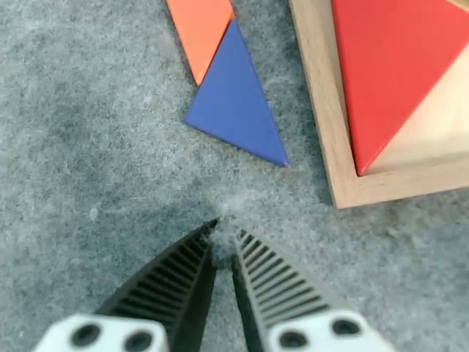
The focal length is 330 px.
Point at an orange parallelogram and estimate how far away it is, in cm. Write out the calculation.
Position in the image: (199, 30)
Opposite edges: (181, 43), (227, 27)
Size in the image = sqrt((227 - 181)^2 + (43 - 27)^2) = 49 px
Real size ≈ 2.1 cm
Distance = focal length * real size / size in the image = 330 * 2.1 / 49 = 14.1 cm
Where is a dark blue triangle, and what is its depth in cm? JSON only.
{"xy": [238, 102], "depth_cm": 13.3}
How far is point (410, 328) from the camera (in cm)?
12.3
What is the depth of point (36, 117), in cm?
16.8
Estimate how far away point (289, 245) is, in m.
0.13
